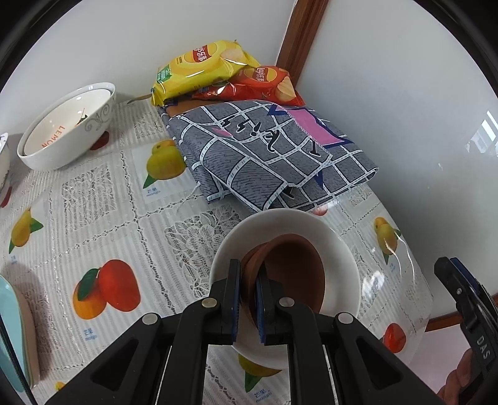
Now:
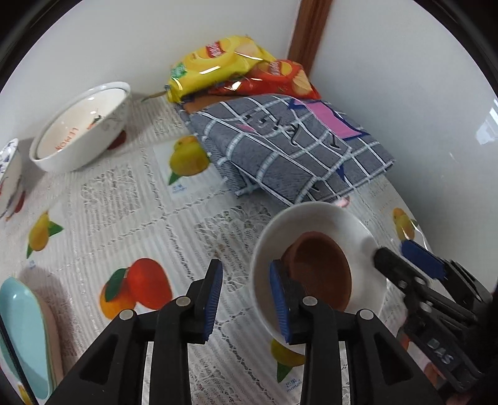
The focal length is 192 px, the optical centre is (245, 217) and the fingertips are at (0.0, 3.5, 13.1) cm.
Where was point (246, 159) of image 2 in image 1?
[217, 164]
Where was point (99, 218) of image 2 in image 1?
[76, 218]
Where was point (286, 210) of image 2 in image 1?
[252, 216]
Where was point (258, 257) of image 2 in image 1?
[221, 264]
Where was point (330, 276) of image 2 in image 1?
[302, 280]
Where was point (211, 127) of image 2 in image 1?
[186, 131]
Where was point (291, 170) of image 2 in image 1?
[261, 176]
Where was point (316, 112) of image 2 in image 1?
[297, 119]
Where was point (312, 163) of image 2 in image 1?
[288, 169]
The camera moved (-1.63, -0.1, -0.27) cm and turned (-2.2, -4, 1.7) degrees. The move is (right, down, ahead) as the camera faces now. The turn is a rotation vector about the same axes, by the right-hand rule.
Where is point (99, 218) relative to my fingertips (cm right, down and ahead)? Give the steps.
Same point in image 1: (76, 218)
Lens distortion: too large to triangulate
Estimated depth: about 17.6 cm
Right of the camera: about -17.1 cm
Down from the camera: about 0.2 cm
Offset = (right, down, depth) - fingertips = (-17.1, 0.2, 17.6) - (0.0, 3.5, 13.1) = (-17.1, -3.3, 4.5) cm
Would closing now pinch that exact spot? no
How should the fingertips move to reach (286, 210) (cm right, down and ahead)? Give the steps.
Same point in image 1: (252, 216)
Lens distortion: small
Without the rotation = (252, 216) rotated by (2.2, 4, -1.7) degrees = (265, 208)
Disparity in x = 265 - 286 = -21 px
Pixels from centre = 265 - 245 = 20 px
Depth = (focal length * move right - pixels from centre * move ahead) / disparity = (192 * (-1.63) - 20 * (-0.27)) / (-21) = (-312.96 - (-5.4)) / (-21) = -307.56 / (-21) = 14.6 cm
Right of the camera = (x - centre x) * depth / focal length = (286 - 245) * 14.6 / 192 = 3.1 cm
Down from the camera = (y - centre y) * depth / focal length = (210 - 217) * 14.6 / 192 = -0.5 cm
Offset = (right, down, depth) - fingertips = (3.1, -0.5, 14.6) - (0.0, 3.5, 13.1) = (3.1, -4.0, 1.5) cm
Would closing now pinch that exact spot? no
